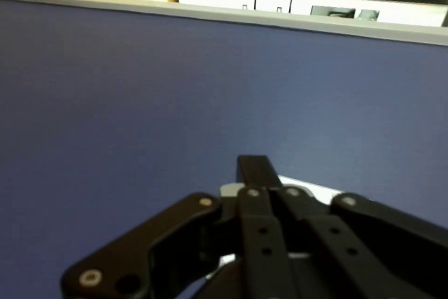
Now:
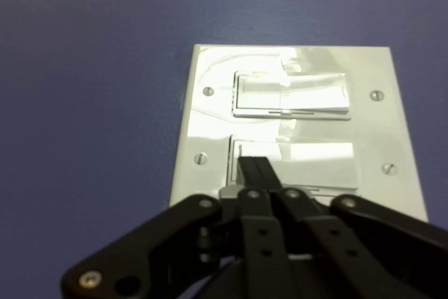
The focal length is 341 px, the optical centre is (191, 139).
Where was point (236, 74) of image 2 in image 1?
hidden
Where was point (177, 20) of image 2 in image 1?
[242, 148]
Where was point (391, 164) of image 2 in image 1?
hidden
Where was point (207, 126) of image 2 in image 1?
hidden
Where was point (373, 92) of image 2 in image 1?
hidden
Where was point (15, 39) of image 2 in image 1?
[140, 137]
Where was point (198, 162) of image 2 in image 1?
hidden
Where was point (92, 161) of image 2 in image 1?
hidden
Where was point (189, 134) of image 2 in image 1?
hidden
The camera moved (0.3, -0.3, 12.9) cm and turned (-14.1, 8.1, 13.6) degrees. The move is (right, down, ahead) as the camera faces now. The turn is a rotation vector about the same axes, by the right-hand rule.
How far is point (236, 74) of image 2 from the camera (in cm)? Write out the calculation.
Same point in image 1: hidden, so can't triangulate
Depth ≈ 21.4 cm
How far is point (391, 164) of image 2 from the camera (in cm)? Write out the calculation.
Same point in image 1: hidden, so can't triangulate
Depth ≈ 17.4 cm
